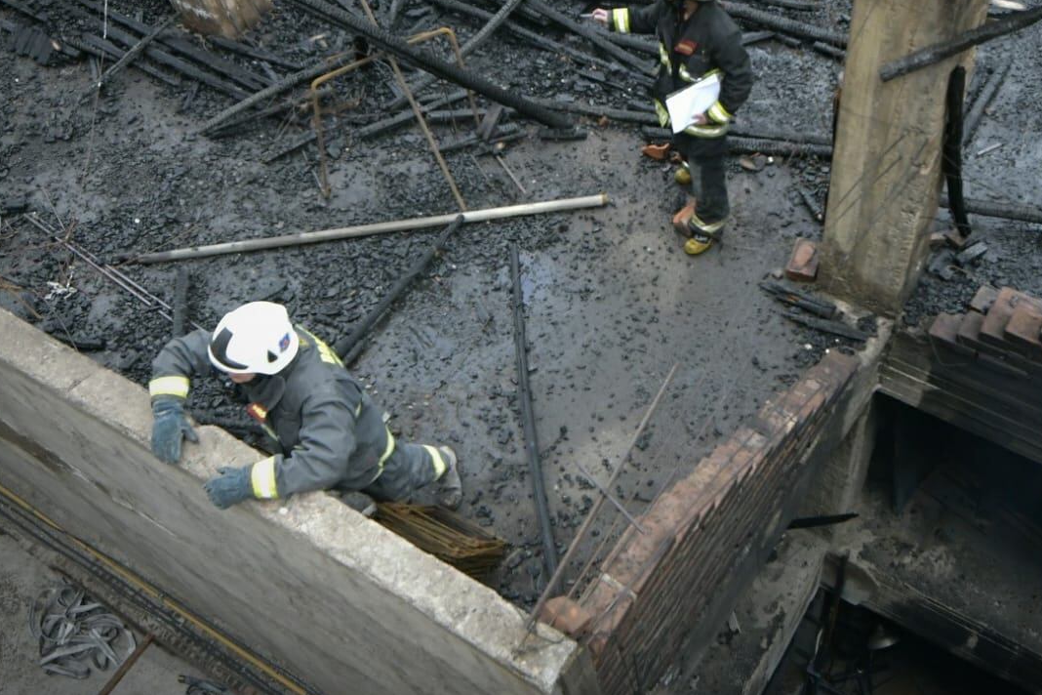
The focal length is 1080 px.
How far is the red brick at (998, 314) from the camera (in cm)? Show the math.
Edge pixels: (1009, 287), (989, 340)
Real size ~ 36.9 cm
Size in the image = sqrt((1009 - 989)**2 + (340 - 287)**2) = 57 px
Distance from the camera = focal length * real size / size in the image = 1080 * 36.9 / 57 = 699.2 cm
